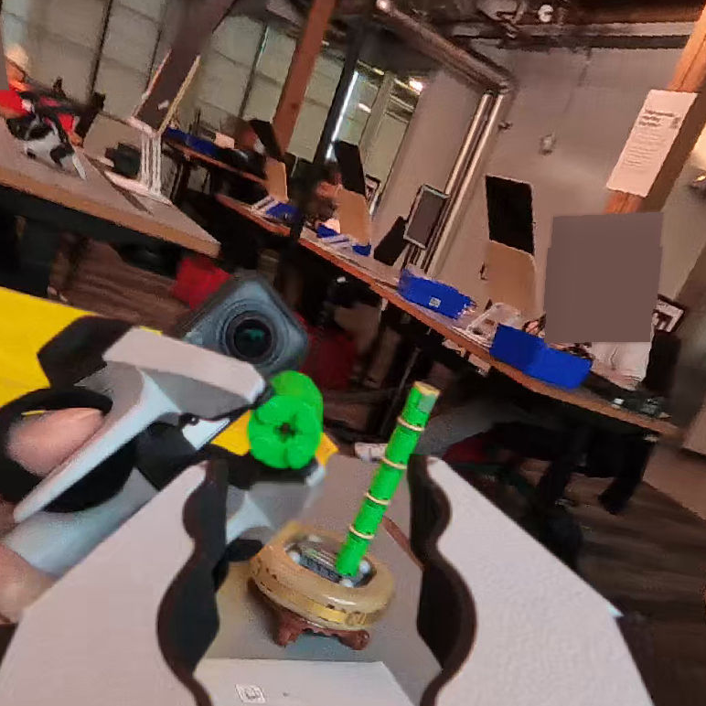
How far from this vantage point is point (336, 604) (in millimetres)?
439

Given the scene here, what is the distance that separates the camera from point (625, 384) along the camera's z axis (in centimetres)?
277.2

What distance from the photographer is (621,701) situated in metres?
0.076

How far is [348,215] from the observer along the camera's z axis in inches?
158.51

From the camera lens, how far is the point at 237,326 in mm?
306

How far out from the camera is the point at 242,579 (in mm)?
518

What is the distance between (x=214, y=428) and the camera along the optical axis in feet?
0.923

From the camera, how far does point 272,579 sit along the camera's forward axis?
44.7 centimetres
